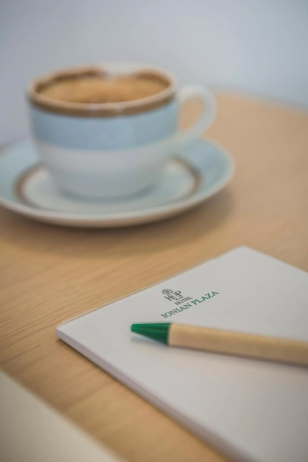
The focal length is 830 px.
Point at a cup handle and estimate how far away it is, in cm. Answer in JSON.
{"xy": [202, 117], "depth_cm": 52.9}
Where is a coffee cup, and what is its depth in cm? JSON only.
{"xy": [112, 130], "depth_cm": 47.2}
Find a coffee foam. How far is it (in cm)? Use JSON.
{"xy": [104, 88], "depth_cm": 51.8}
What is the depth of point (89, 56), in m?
0.659
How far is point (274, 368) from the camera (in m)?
0.362
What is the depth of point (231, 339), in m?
0.366
